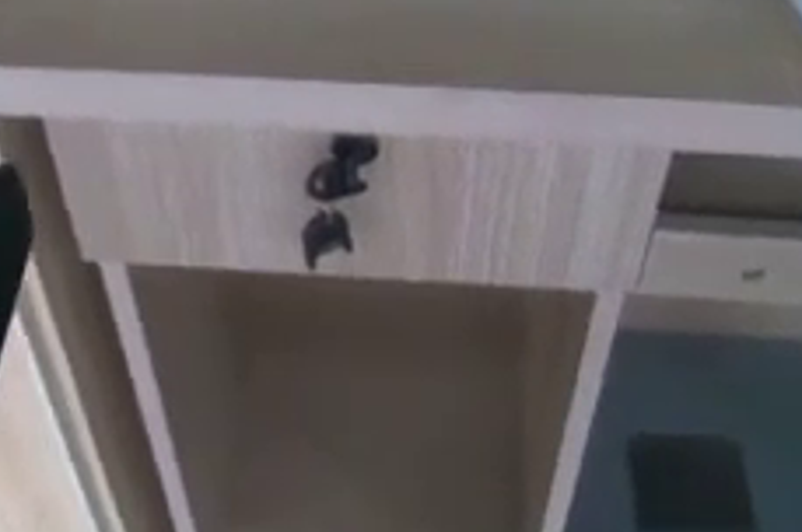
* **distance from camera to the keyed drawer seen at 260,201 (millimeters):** 552
